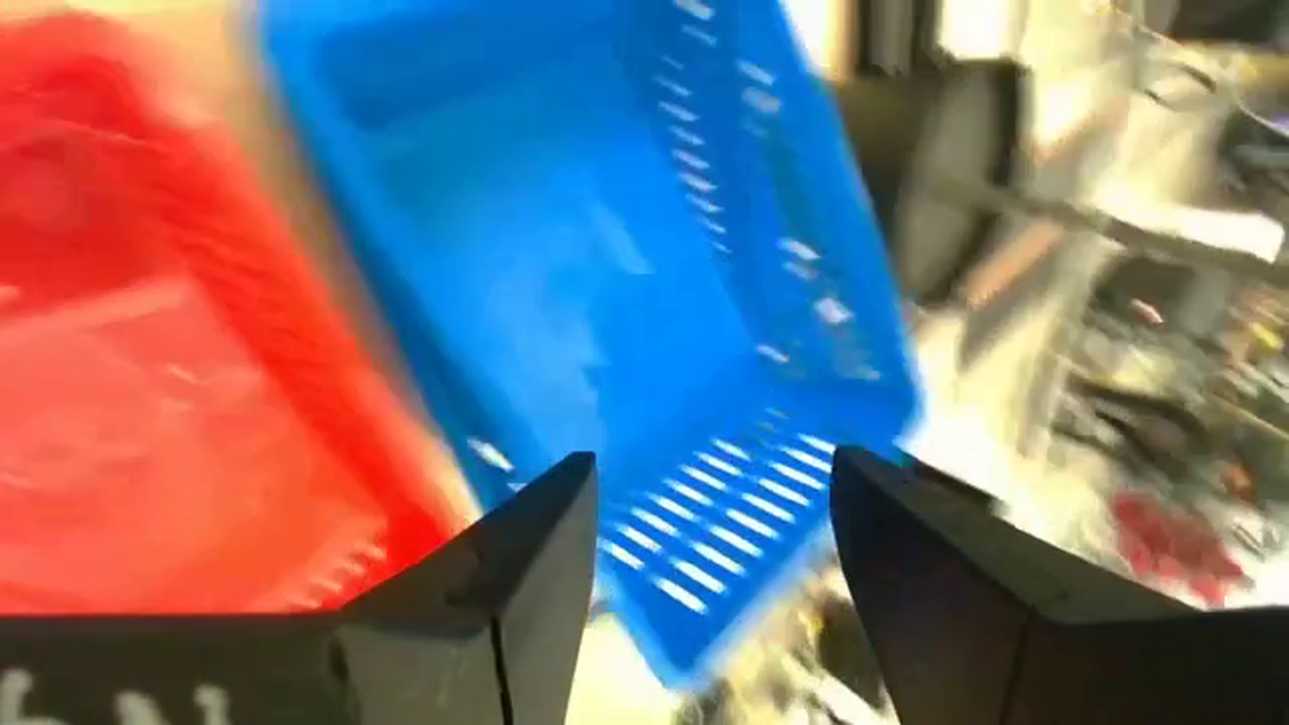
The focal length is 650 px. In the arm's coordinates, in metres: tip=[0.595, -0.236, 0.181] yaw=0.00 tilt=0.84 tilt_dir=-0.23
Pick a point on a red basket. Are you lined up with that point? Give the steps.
Red basket: pixel (216, 486)
Spot straight below the gripper: (330, 261)
Error right in the image ≈ -0.049 m
Error up in the image ≈ -0.053 m
Image right, in the arm's axes = (cos(yaw), sin(yaw)) = (cos(0.00), sin(0.00)) = (1.000, 0.000)
Image up, in the arm's axes = (-sin(yaw), cos(yaw)) = (0.000, 1.000)
Move = error right × image right + error up × image up = -0.049 × (1.000, 0.000) + (-0.053) × (0.000, 1.000) = (-0.049, -0.053) m
Target = tip + move = (0.595, -0.236) + (-0.049, -0.053) = (0.546, -0.289) m
Distance to move = √((-0.049)² + (-0.053)²) = 0.072 m
Lined up (within 0.02 m)? 0.072 ≥ 0.02, so no
